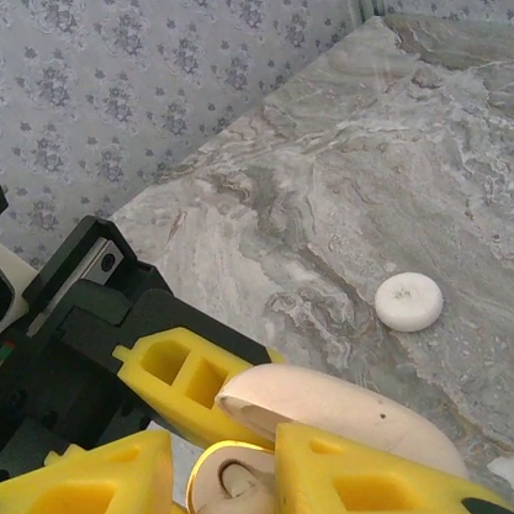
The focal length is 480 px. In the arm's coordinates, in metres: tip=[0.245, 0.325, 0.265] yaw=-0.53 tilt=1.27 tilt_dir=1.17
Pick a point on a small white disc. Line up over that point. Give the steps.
Small white disc: pixel (409, 302)
Spot straight below the gripper: (252, 478)
Offset right in the image ≈ 0.060 m
Offset up in the image ≈ 0.197 m
Image right, in the arm's axes = (cos(yaw), sin(yaw)) = (cos(-0.53), sin(-0.53)) = (0.863, -0.506)
Image up, in the arm's axes = (-sin(yaw), cos(yaw)) = (0.506, 0.863)
Move = offset right × image right + offset up × image up = 0.060 × (0.863, -0.506) + 0.197 × (0.506, 0.863) = (0.151, 0.140) m
Goal = tip + move = (0.245, 0.325) + (0.151, 0.140) = (0.396, 0.465) m
Distance to move = √(0.151² + 0.140²) = 0.206 m
Lined up to begin with (within 0.02 m)? 0.206 ≥ 0.02, so no
